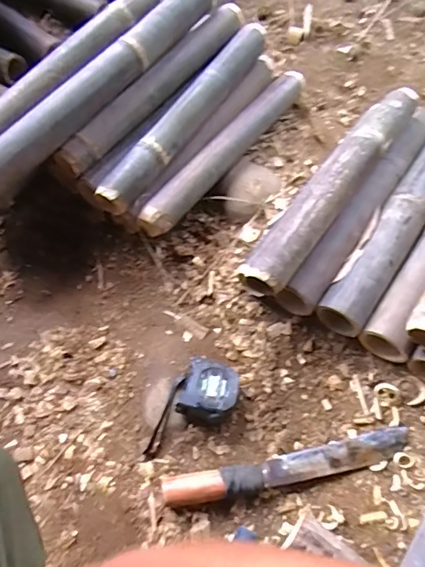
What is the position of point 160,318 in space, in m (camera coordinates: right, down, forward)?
(-0.086, 0.058, 0.714)

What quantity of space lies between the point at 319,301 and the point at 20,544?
1.554ft

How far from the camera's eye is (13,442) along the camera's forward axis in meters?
0.63

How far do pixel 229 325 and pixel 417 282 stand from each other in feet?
0.96

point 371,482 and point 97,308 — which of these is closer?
point 371,482

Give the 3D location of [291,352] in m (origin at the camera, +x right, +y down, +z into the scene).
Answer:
(0.125, 0.109, 0.678)

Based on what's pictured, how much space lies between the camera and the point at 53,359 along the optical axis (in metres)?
0.67

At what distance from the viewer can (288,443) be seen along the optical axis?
61.8 centimetres

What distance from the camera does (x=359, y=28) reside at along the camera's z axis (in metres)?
1.00

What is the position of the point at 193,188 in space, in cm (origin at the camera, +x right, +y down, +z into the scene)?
(-3.2, -16.4, 73.8)

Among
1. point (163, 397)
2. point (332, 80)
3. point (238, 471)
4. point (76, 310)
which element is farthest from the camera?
point (332, 80)

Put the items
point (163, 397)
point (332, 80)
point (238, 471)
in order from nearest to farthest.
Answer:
point (238, 471)
point (163, 397)
point (332, 80)

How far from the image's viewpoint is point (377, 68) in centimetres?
94.8

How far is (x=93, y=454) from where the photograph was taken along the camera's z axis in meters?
0.62

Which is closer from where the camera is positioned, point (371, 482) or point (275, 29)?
point (371, 482)

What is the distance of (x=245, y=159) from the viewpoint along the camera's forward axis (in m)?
0.83

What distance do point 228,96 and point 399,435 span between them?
64.9 cm

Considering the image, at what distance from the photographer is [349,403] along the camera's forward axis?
0.64m

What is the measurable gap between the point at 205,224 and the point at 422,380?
436 mm

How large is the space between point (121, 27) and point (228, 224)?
39.4cm

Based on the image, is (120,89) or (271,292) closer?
(271,292)

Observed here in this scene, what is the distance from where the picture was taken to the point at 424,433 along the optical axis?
2.016 feet

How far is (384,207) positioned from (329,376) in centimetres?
29.3
